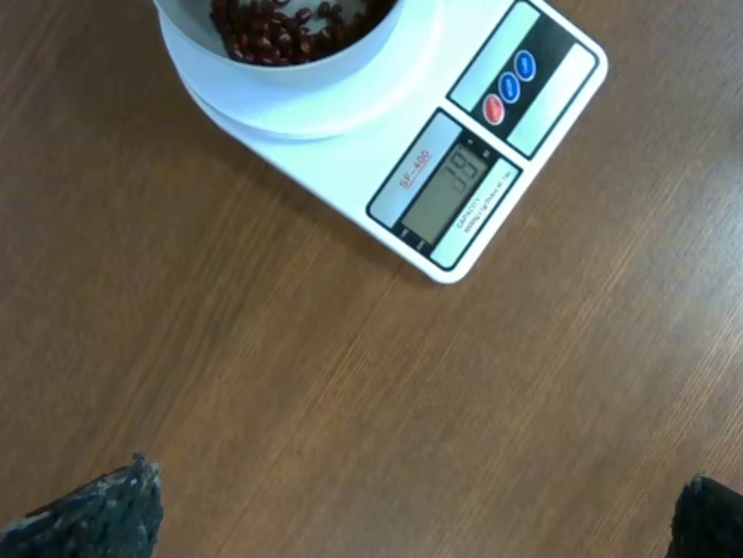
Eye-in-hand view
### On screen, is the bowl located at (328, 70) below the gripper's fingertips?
No.

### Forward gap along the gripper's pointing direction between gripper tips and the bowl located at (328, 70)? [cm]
Looks like 19.7 cm.

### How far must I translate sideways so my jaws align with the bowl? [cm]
Approximately 4.3 cm left.

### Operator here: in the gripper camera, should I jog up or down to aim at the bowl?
Move the hand up.

